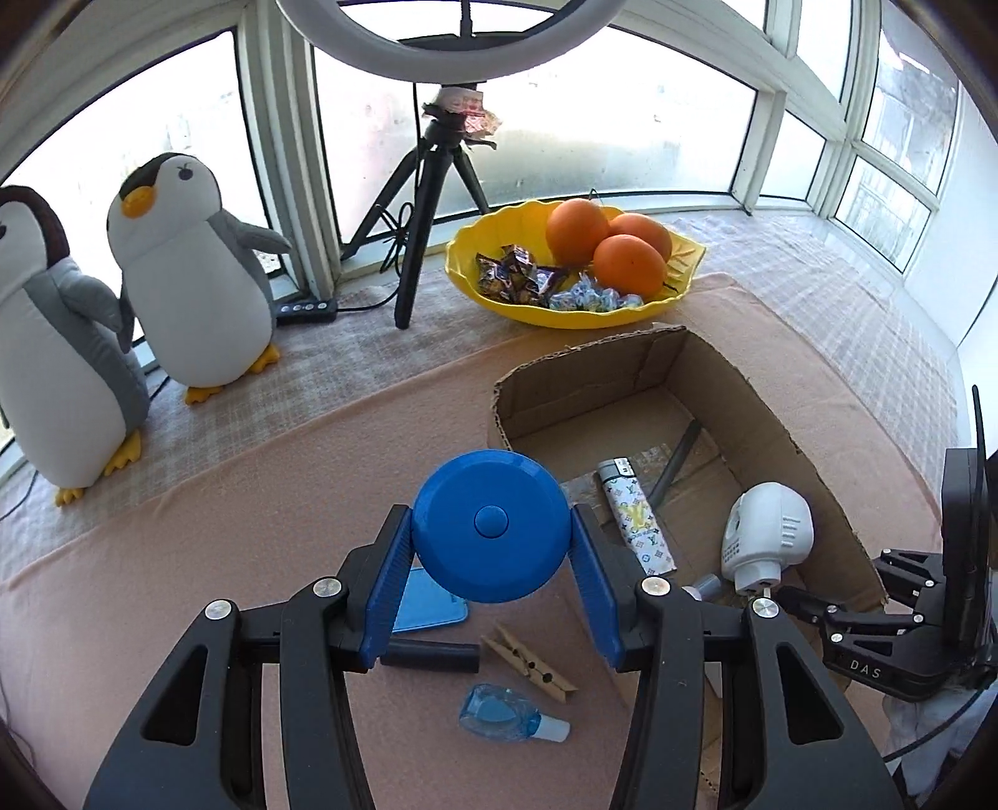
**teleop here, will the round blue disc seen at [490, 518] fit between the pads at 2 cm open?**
nope

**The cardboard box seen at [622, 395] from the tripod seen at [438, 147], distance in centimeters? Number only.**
25.4

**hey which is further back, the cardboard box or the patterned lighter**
cardboard box

